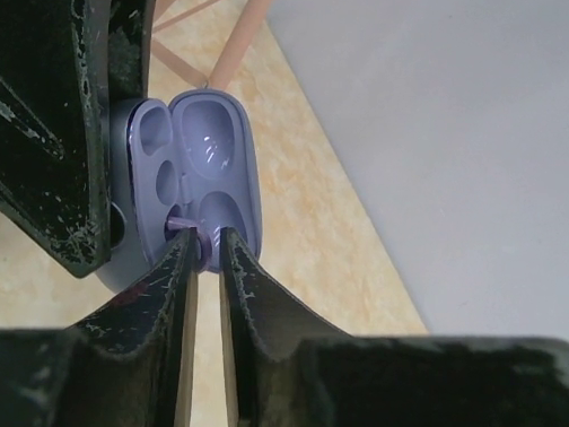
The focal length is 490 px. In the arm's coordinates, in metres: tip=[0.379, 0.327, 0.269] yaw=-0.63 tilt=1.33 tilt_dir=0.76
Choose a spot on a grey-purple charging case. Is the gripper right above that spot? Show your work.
Grey-purple charging case: at (183, 145)
Going straight down, the gripper lands at: (205, 239)
Gap right in the picture ≈ -0.012 m
Gap up in the picture ≈ 0.027 m
Picture right, in the arm's axes = (cos(yaw), sin(yaw)) = (cos(-0.63), sin(-0.63)) = (0.808, -0.589)
Picture up, in the arm's axes = (-sin(yaw), cos(yaw)) = (0.589, 0.808)
Move = gap right × picture right + gap up × picture up = -0.012 × (0.808, -0.589) + 0.027 × (0.589, 0.808) = (0.006, 0.029) m
Goal = tip + move = (0.379, 0.327) + (0.006, 0.029) = (0.385, 0.356) m
Length of the move = √(0.006² + 0.029²) = 0.030 m
Lined up (within 0.02 m)? 0.030 ≥ 0.02, so no
